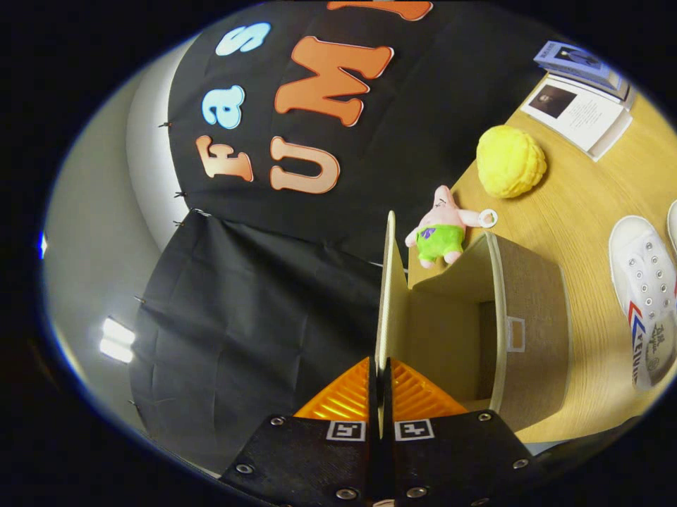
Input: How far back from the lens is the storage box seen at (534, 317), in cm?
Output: Roughly 16.1 cm
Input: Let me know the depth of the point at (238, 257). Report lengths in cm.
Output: Roughly 111.8 cm
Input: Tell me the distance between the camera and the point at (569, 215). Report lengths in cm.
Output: Roughly 21.7 cm
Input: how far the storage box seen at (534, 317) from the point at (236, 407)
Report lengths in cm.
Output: Roughly 109.7 cm
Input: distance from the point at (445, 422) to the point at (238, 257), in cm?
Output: Roughly 120.0 cm
